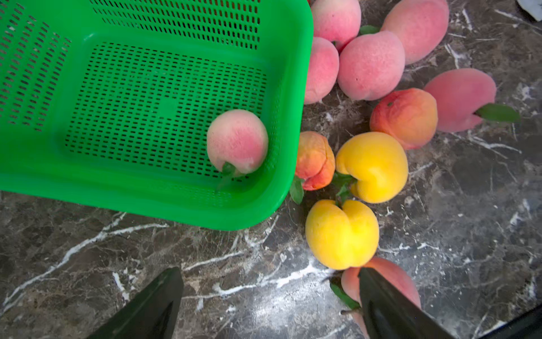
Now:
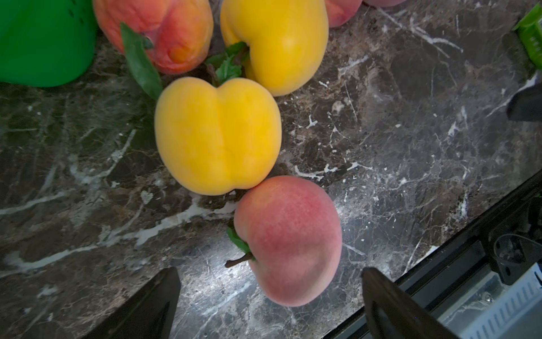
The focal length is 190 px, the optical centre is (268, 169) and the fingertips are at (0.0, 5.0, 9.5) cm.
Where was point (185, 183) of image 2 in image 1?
[325, 264]
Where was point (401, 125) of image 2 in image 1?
[463, 214]
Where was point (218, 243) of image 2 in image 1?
[325, 293]
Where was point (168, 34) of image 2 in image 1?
[316, 178]
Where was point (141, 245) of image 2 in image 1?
[279, 288]
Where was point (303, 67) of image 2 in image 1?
[390, 189]
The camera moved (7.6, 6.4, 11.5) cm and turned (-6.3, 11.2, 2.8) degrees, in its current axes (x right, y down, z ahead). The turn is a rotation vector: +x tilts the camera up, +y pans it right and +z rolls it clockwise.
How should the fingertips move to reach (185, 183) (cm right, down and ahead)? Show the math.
Same point in image 1: (325, 264)
Lens distortion: small
Without the rotation = (325, 264) rotated by (6.3, -11.2, -2.8) degrees = (288, 234)
Disparity in x = 288 - 185 = 103 px
Pixels from centre = 288 - 268 = 20 px
Depth = (focal length * move right - pixels from centre * move ahead) / disparity = (190 * 7.6 - 20 * 11.5) / 103 = (1444 - 230) / 103 = 1214 / 103 = 11.8 cm
Right of the camera = (x - centre x) * depth / focal length = (185 - 268) * 11.8 / 190 = -5.2 cm
Down from the camera = (y - centre y) * depth / focal length = (183 - 169) * 11.8 / 190 = 0.9 cm
From the fingertips = (right, down, depth) - fingertips = (-5.2, 0.9, 11.8) - (0.0, 5.0, 9.5) = (-5.2, -4.1, 2.3) cm
Between the fingers? no
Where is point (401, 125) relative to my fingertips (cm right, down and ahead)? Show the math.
Same point in image 1: (463, 214)
Lens distortion: small, but non-square pixels can throw off triangulation
Estimated depth ≈ 21.9 cm
Right of the camera ≈ 15.3 cm
Down from the camera ≈ -4.8 cm
From the fingertips = (right, down, depth) - fingertips = (15.3, -4.8, 21.9) - (0.0, 5.0, 9.5) = (15.3, -9.8, 12.4) cm
Between the fingers? no
